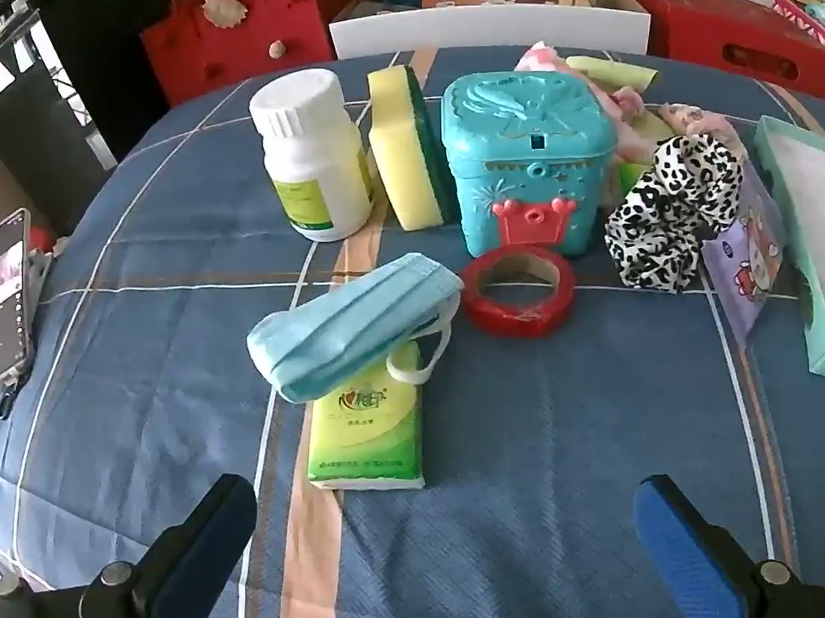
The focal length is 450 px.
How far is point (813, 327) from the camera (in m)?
0.182
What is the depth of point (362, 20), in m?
0.438
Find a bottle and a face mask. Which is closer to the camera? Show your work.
Bottle: at (314, 152), depth ≈ 21.5 cm
Face mask: at (309, 348), depth ≈ 17.0 cm
Comparison: 17.0 < 21.5
Answer: face mask
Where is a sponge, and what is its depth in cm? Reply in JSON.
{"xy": [407, 148], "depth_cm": 20.9}
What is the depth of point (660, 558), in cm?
8.6
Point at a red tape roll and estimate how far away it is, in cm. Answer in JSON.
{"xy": [536, 319], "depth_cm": 20.4}
